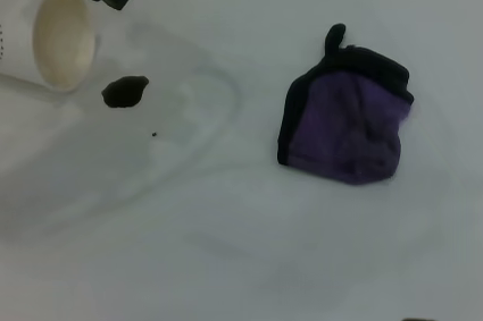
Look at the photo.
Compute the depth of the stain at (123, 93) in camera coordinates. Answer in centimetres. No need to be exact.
62 centimetres
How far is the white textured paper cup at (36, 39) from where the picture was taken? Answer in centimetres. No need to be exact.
58 centimetres
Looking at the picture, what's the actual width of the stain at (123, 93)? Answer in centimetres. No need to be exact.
4 centimetres
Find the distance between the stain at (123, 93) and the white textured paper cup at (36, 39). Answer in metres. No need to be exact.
0.08 metres
